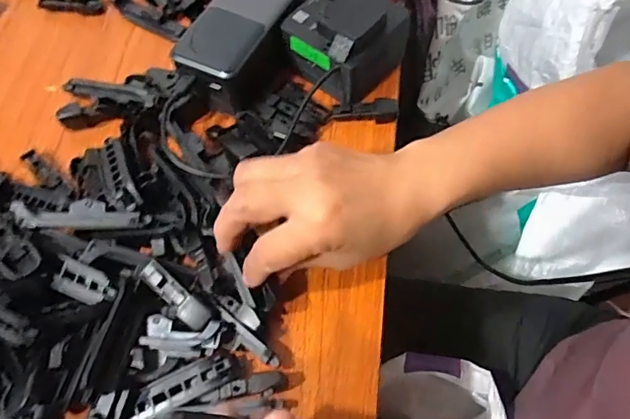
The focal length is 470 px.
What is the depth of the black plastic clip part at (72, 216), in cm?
28.3
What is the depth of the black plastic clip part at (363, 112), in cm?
36.5
